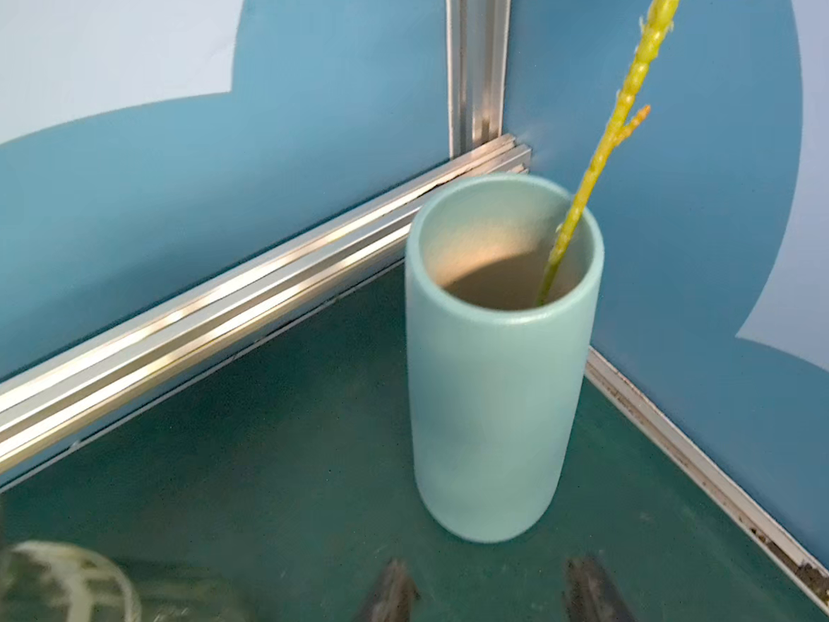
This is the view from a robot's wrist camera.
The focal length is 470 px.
To be level with the light blue vase, the gripper must still advance 0.091 m.
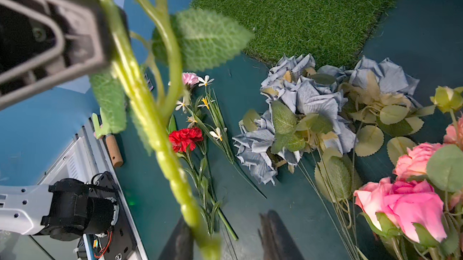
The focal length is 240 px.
To be level with the pink rose at pixel (411, 204), the gripper must still advance 0.117 m.
